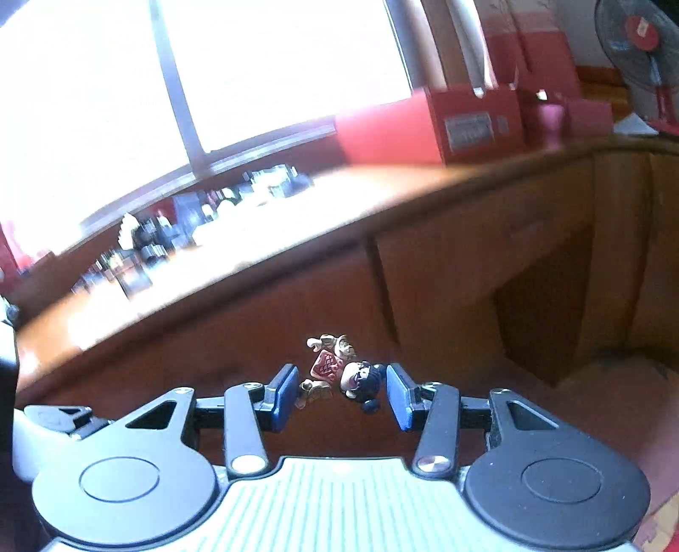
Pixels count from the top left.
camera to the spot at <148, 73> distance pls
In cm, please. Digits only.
58.0
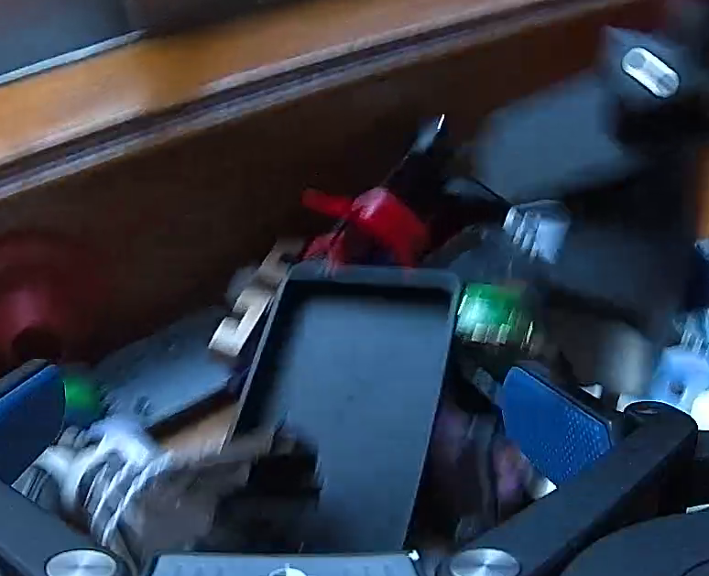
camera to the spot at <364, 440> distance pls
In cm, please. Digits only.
21.1
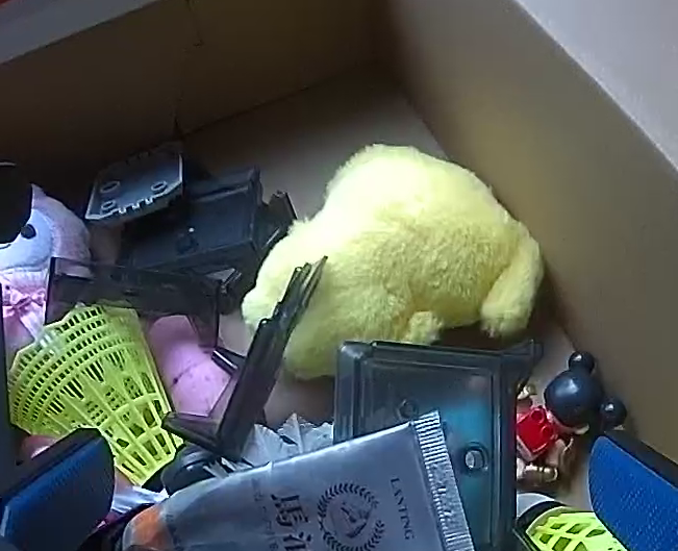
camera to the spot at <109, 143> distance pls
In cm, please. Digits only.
36.0
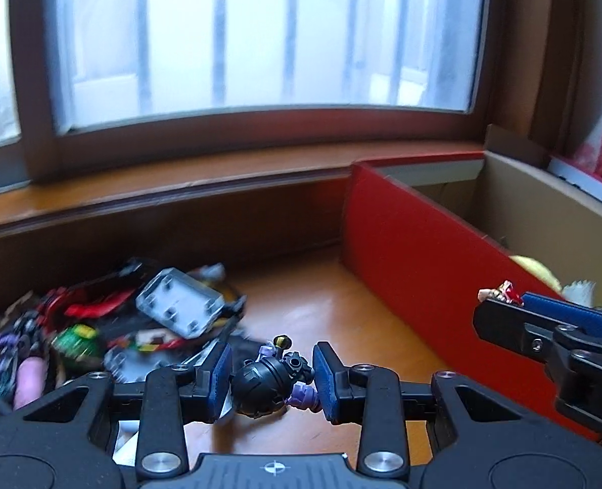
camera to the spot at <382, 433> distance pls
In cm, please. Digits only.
7.0
